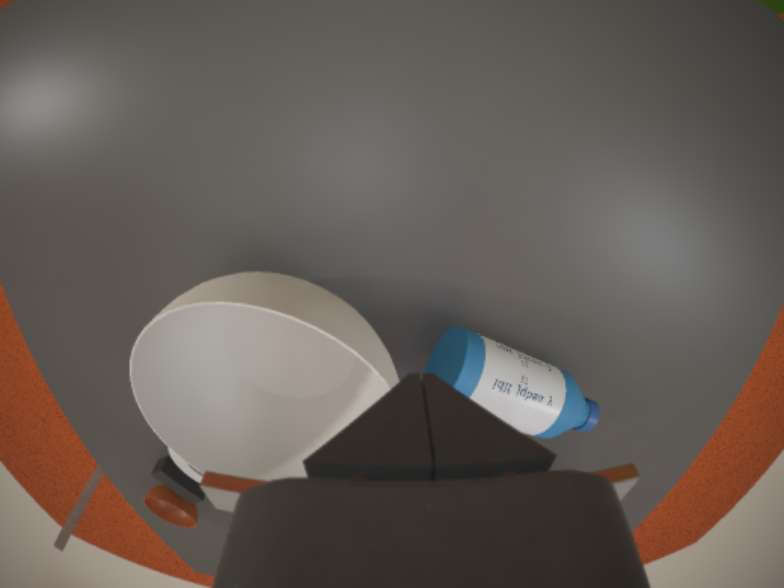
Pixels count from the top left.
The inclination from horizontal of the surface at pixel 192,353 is 57 deg.
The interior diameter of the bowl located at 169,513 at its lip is 77 millimetres.
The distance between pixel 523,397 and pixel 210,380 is 242 millimetres.
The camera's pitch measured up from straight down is 29 deg.
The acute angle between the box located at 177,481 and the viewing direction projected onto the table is 34 deg.
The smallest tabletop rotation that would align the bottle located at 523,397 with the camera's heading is 62 deg.
